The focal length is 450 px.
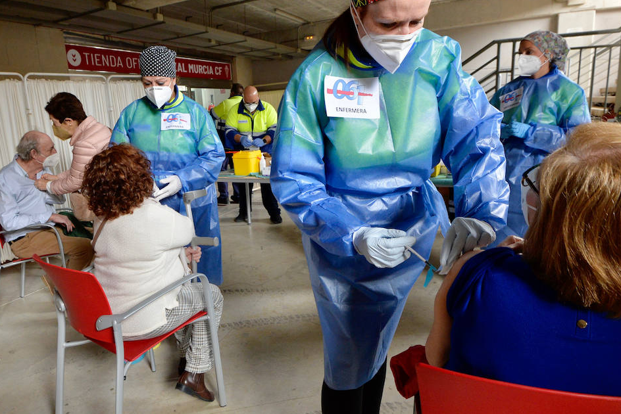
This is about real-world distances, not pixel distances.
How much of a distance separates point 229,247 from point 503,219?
3386 mm

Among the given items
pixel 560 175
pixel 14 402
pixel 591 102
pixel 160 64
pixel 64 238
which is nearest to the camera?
pixel 560 175

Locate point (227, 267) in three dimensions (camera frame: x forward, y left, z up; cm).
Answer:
(373, 71, -51)

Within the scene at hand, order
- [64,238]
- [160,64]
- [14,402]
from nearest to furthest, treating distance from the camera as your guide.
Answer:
[14,402], [160,64], [64,238]

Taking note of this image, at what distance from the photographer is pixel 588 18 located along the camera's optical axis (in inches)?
407

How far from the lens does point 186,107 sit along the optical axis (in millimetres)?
2388

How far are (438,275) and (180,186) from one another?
2.14m

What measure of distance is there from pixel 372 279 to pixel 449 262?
22cm

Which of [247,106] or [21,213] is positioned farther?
[247,106]

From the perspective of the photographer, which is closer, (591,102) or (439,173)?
(439,173)

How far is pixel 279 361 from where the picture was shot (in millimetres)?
2315

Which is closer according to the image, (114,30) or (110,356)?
(110,356)

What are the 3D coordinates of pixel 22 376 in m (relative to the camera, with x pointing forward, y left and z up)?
(2.14, 1.47, -0.87)

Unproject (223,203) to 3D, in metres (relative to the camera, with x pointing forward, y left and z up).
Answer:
(6.26, 1.23, 0.05)

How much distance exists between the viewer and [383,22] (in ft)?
3.48

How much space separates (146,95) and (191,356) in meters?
1.39

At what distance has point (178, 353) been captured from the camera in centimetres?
239

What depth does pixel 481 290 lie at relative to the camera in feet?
2.74

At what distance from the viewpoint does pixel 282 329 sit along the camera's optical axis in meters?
2.66

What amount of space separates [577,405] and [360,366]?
63 centimetres

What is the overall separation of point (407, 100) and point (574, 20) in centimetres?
1131

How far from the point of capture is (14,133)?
3539mm

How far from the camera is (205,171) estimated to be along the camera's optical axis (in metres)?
2.40
